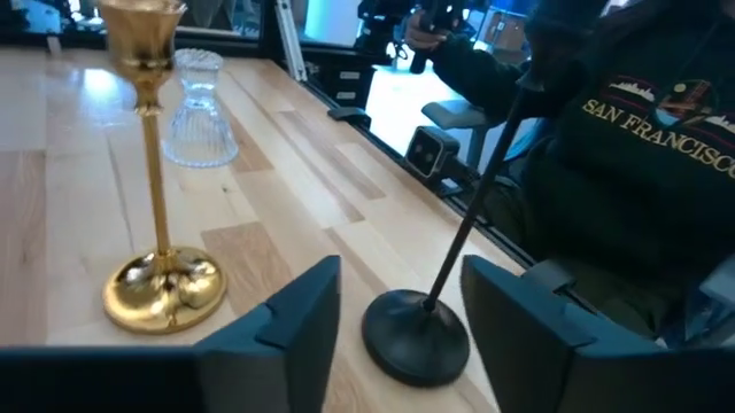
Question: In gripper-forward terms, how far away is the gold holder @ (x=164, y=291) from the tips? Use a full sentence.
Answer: In the gripper's forward direction, the gap from the tips to the gold holder @ (x=164, y=291) measures 8.7cm.

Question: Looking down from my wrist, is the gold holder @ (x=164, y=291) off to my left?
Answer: Yes

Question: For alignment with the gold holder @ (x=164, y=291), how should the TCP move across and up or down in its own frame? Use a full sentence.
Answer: The alignment correction needed for the gold holder @ (x=164, y=291) in the gripper's frame is 12.9cm to the left and 6.1cm down.

